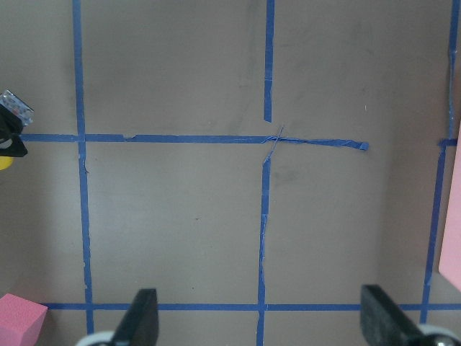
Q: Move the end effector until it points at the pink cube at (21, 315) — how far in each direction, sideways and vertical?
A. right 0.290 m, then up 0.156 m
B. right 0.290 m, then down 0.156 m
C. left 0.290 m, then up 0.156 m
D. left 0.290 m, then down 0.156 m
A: D. left 0.290 m, then down 0.156 m
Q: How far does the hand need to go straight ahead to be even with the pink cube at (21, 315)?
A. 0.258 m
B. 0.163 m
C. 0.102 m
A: A. 0.258 m
